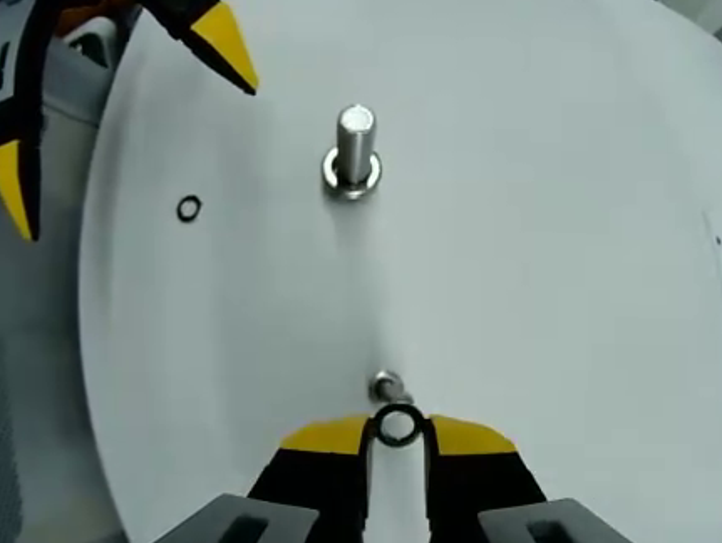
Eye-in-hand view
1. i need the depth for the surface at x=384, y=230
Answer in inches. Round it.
roughly 8 inches
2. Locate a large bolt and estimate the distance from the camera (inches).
x=352, y=149, 7 inches
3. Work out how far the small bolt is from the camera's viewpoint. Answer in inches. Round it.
roughly 7 inches
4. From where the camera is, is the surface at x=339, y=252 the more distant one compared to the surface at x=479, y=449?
yes
